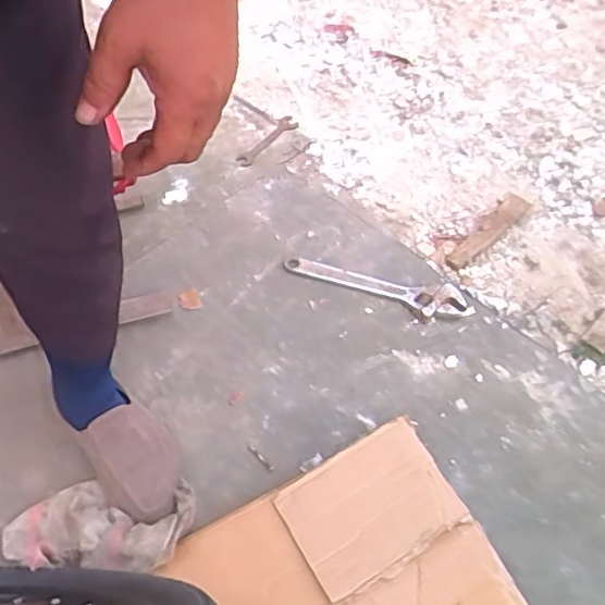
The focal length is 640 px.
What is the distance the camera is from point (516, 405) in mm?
891

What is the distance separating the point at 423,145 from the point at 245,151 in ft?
1.082

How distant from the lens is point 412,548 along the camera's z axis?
728mm

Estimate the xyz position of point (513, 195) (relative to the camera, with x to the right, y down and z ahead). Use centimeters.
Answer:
(38.1, -19.4, 115.4)

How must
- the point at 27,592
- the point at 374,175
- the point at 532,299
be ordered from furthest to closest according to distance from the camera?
1. the point at 374,175
2. the point at 532,299
3. the point at 27,592

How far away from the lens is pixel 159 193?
107.1 cm

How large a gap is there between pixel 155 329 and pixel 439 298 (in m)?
0.426

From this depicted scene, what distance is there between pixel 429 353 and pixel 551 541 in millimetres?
293

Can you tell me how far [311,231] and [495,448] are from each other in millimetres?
437

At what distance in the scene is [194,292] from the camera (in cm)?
97.7

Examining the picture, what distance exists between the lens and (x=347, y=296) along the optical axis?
97.3cm

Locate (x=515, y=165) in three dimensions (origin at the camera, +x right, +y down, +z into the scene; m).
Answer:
(0.396, -0.254, 1.187)

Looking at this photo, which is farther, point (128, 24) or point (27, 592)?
point (27, 592)

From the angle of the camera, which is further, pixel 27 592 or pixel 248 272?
pixel 248 272

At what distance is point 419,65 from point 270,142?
402mm

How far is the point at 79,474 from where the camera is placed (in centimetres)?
80.7

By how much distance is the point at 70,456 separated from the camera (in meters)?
0.819

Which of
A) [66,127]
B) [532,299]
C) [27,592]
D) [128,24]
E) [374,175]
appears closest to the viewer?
[128,24]

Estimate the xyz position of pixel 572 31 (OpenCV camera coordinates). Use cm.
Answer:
(57.8, -58.0, 136.1)

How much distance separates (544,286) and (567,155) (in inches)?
12.37

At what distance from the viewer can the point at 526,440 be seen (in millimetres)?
861

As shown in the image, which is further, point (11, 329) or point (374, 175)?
point (374, 175)

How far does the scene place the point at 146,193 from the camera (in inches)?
41.97
